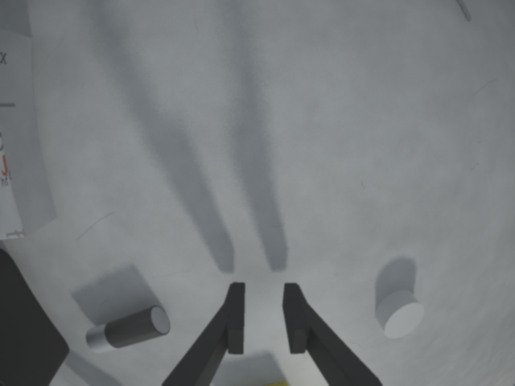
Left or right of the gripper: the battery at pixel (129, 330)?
left
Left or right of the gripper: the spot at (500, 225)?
right
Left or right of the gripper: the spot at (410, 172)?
right
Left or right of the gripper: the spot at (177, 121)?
left
